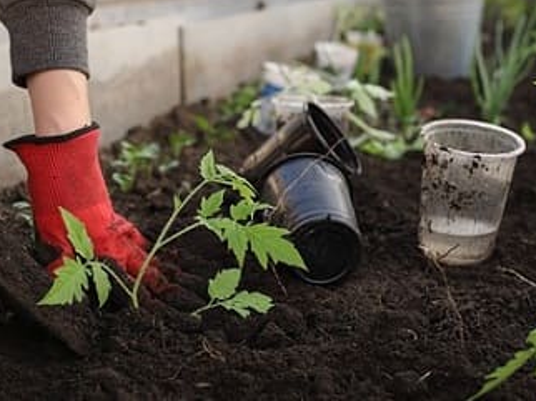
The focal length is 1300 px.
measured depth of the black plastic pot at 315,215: 112cm.
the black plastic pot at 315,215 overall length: 12cm.
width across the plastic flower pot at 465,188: 8cm.
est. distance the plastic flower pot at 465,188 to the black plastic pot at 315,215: 15cm.
